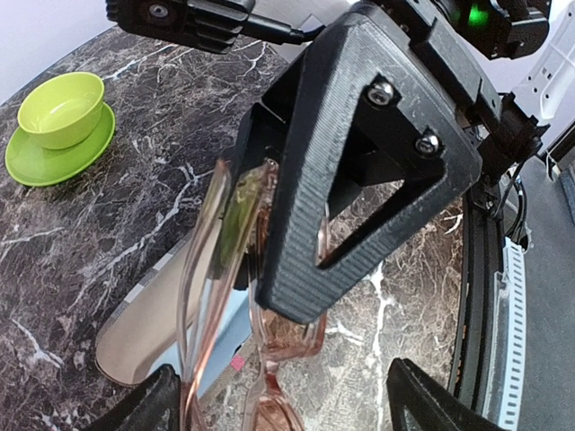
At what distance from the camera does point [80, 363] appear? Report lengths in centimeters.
About 20.1 centimeters from the camera.
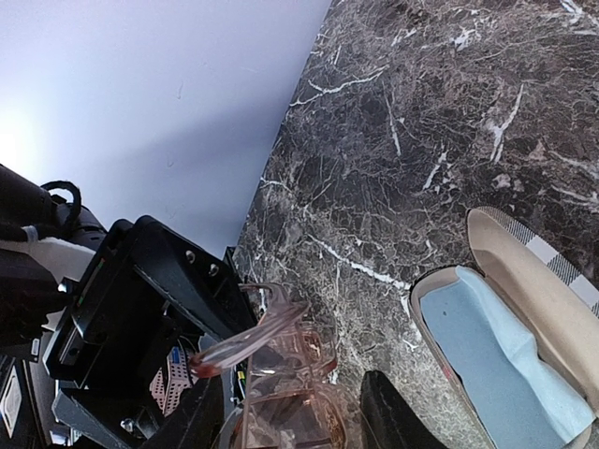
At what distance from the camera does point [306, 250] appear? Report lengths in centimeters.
About 43.1 centimeters from the camera.
